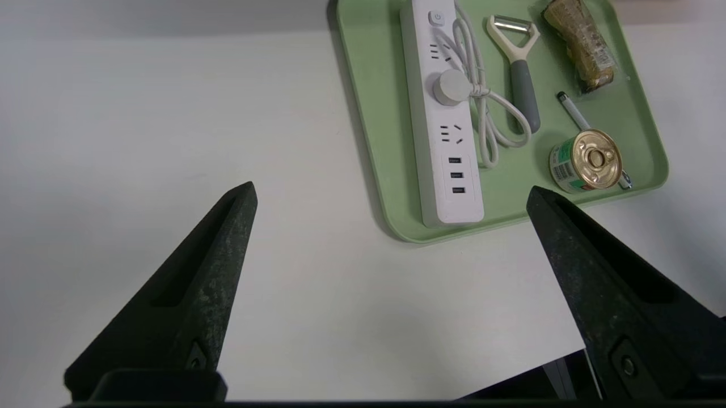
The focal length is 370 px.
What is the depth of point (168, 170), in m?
0.291
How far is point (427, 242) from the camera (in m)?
0.331
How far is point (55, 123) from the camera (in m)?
0.274
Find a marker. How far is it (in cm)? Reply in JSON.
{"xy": [626, 183], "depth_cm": 42.1}
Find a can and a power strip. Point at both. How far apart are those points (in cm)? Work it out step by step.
Can: at (586, 162), depth: about 37.4 cm
Power strip: at (450, 186), depth: about 32.5 cm
Offset across the image: about 15.5 cm
Depth offset = 37.4 - 32.5 = 4.9 cm
Total distance = sqrt(offset across the image^2 + depth offset^2) = sqrt(15.5^2 + 4.9^2) = 16.3 cm
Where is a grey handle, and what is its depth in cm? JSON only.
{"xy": [523, 89], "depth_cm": 39.1}
